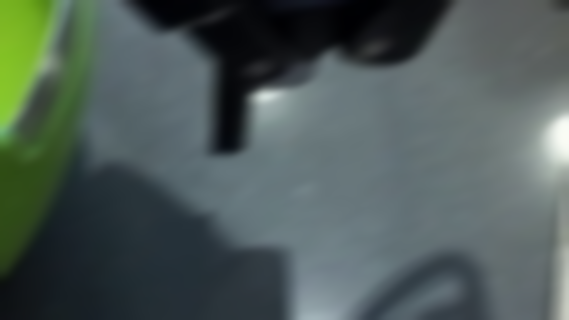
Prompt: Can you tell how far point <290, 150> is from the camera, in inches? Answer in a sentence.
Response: From the look of it, point <290, 150> is 8.9 inches from the camera.

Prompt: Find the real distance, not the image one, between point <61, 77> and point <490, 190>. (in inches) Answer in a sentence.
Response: Measured in 3D, the distance from point <61, 77> to point <490, 190> is 5.6 inches.

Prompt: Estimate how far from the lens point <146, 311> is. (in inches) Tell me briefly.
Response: Point <146, 311> appears at a camera distance of 7.7 inches.

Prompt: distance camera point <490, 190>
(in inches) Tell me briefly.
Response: The z-distance from the camera to point <490, 190> is 8.9 inches.

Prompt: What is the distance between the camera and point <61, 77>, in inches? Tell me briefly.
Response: Point <61, 77> has a depth from the camera of 5.2 inches.

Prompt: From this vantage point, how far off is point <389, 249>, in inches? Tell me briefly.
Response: The camera depth at point <389, 249> is 8.4 inches.

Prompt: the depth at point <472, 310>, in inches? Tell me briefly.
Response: The depth of point <472, 310> is 8.1 inches.

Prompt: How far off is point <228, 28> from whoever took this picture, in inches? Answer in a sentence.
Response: From where the picture was taken, point <228, 28> is about 4.3 inches away.

